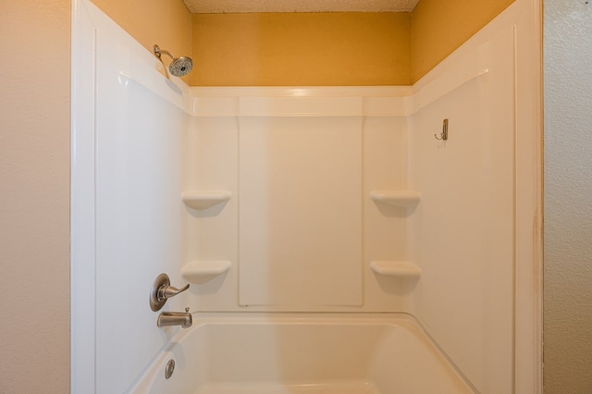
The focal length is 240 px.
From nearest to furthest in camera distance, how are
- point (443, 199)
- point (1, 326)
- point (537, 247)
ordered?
point (1, 326), point (537, 247), point (443, 199)

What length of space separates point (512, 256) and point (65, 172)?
1.21 m

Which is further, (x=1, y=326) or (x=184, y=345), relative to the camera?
(x=184, y=345)

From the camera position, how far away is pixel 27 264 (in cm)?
55

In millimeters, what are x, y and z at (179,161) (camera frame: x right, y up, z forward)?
(-586, 180, 1206)

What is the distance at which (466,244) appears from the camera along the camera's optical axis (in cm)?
86

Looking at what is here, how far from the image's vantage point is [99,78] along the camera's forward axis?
687 mm

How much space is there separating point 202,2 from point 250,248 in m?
1.33

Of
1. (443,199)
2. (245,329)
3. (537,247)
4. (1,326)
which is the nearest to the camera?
(1,326)

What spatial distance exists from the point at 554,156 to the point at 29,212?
4.16 feet

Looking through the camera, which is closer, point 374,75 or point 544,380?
point 544,380

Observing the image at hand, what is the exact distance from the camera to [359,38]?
4.33ft

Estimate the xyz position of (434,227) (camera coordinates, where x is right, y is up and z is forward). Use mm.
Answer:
(628, -141, 1086)

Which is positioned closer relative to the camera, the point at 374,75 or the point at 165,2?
the point at 165,2

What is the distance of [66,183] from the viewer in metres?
0.60

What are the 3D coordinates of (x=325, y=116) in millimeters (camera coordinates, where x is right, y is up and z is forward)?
(157, 432, 1291)

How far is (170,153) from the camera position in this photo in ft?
3.65

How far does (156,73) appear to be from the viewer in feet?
3.21

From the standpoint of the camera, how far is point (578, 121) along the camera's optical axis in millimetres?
596

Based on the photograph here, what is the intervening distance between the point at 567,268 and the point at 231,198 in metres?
1.28

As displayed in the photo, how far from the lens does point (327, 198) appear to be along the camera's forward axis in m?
1.31

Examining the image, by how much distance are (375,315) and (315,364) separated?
0.41 meters

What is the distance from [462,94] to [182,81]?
1.26 meters
